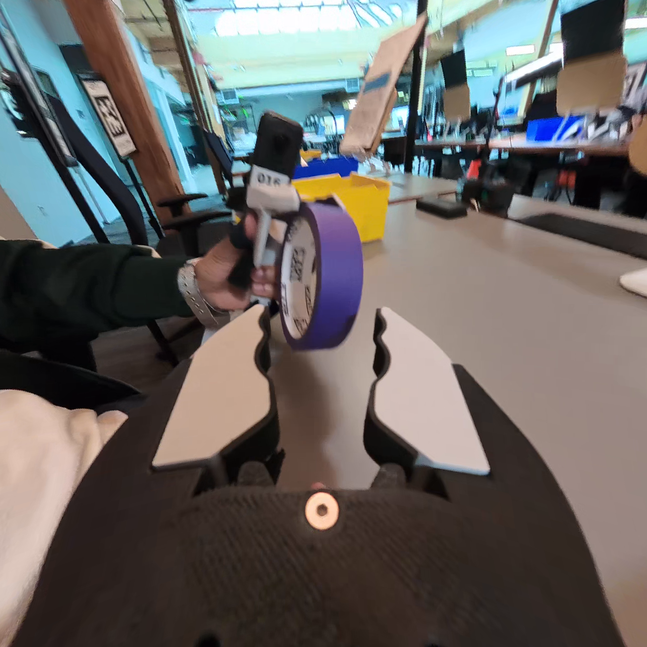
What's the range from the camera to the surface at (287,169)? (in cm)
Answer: Its depth is about 28.7 cm.
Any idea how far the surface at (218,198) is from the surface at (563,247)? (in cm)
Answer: It's about 525.1 cm.
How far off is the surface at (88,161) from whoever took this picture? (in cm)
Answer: Roughly 82.4 cm from the viewpoint.
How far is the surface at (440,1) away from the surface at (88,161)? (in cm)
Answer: Just about 730.2 cm.
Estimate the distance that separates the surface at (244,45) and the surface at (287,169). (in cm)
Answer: roughly 695.3 cm
